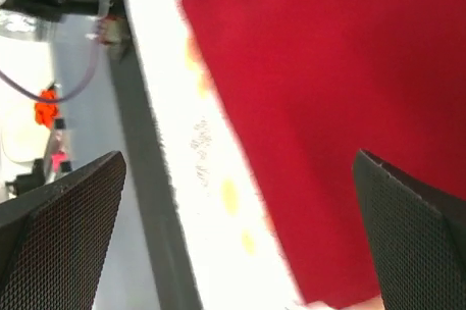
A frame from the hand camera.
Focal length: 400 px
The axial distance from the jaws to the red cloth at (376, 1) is 7.8 centimeters.
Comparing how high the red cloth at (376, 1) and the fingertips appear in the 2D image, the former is higher.
